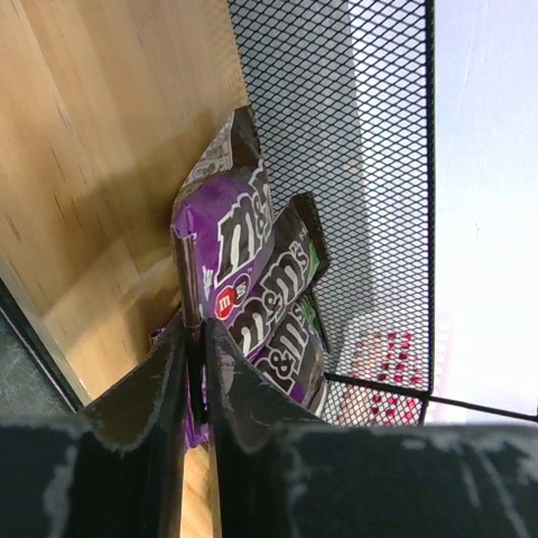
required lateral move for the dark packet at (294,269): right
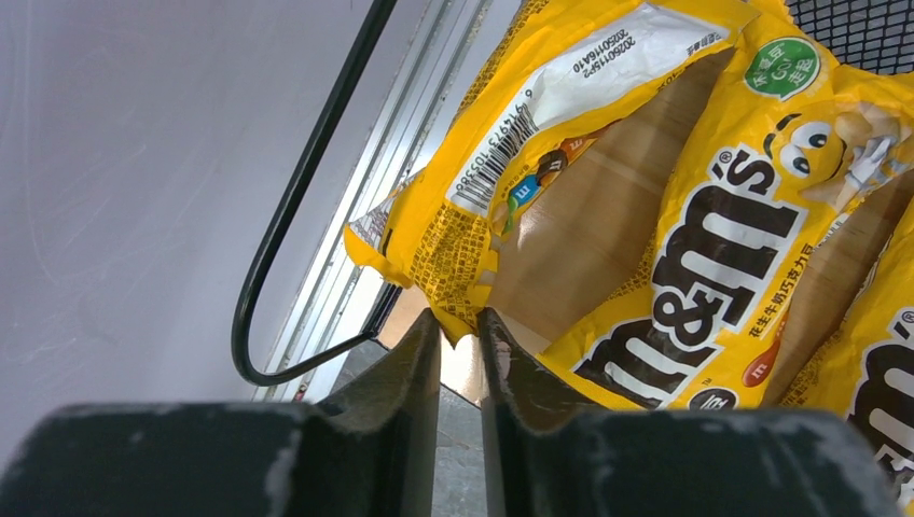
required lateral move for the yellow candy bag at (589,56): right
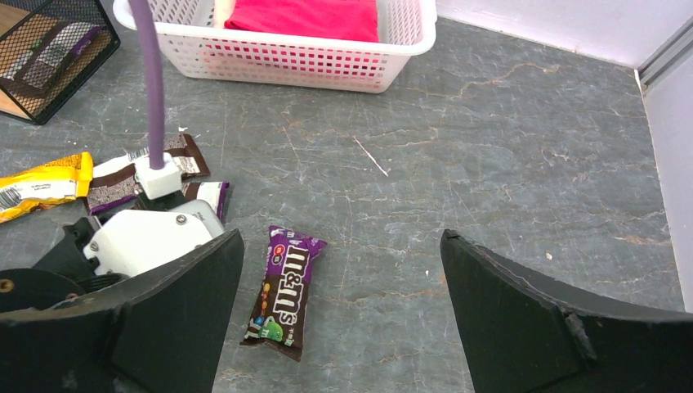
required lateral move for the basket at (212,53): left
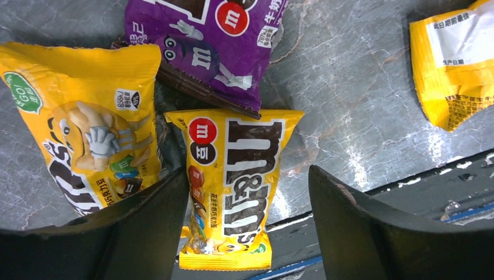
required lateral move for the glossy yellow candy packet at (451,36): right
